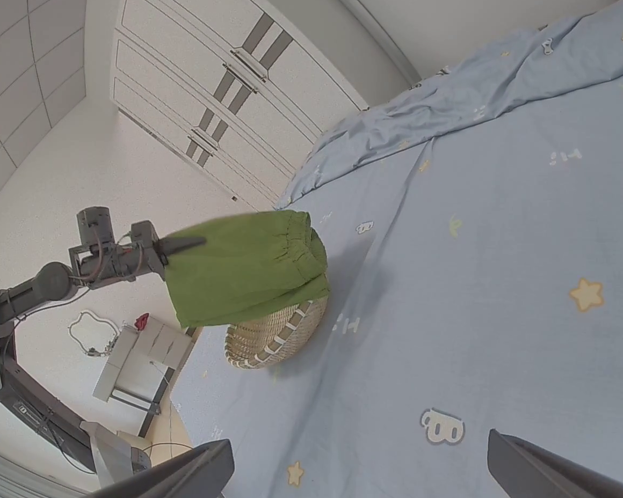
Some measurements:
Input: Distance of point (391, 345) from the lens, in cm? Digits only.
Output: 34.3
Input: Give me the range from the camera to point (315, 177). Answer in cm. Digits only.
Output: 106.8
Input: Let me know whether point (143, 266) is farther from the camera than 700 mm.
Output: nope
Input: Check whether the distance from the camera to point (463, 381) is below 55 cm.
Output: yep
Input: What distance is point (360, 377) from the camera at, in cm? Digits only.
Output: 34.5
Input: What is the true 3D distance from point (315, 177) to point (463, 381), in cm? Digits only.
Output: 93.6
